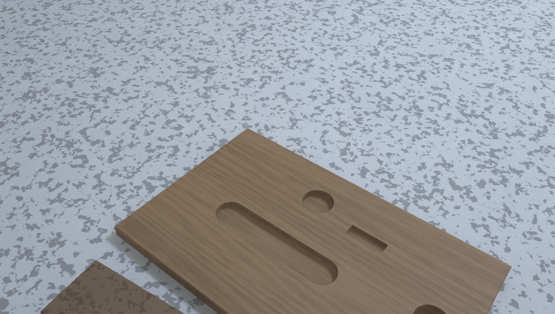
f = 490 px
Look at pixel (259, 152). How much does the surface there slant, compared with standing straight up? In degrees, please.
90
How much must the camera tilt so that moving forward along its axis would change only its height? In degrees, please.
48
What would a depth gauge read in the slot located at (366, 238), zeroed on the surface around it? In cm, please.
0.4
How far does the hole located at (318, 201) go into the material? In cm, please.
0.5
